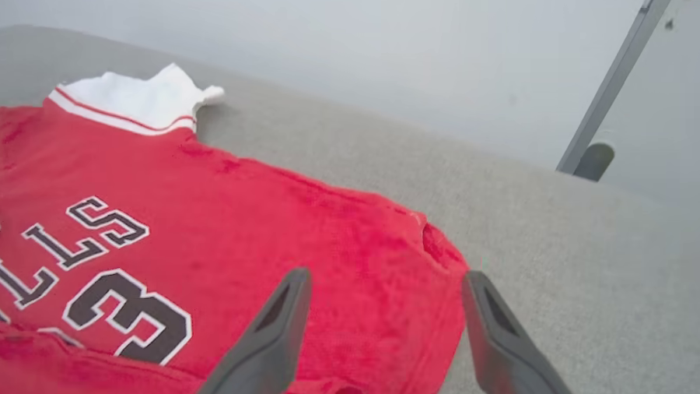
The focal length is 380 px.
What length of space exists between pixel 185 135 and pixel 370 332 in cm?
24.9

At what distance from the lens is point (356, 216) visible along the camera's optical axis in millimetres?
288

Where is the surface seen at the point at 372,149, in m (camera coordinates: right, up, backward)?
(0.022, 0.045, -0.369)

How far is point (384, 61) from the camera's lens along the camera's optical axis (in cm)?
58.6

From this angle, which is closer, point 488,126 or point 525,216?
point 525,216

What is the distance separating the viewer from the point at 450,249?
0.844ft

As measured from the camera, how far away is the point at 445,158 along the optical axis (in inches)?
14.57

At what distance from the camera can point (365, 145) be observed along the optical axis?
1.230 ft

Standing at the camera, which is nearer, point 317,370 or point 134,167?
point 317,370

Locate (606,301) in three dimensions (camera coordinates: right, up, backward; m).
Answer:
(0.186, -0.076, -0.260)

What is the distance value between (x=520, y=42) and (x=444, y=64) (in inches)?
4.24

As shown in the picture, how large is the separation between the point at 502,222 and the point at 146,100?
1.171ft

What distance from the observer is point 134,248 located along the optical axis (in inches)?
10.87

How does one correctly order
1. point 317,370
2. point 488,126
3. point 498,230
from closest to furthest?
point 317,370 → point 498,230 → point 488,126

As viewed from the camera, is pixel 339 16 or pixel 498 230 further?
pixel 339 16

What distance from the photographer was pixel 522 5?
0.464m

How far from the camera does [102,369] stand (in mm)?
218

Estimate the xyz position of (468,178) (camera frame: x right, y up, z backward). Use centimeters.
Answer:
(11.0, 1.7, -34.9)

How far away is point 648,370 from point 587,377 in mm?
46

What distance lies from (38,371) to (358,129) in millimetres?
307

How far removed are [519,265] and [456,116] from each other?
1.225 ft

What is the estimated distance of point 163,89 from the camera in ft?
1.351

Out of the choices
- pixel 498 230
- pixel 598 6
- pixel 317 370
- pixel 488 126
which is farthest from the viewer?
pixel 488 126
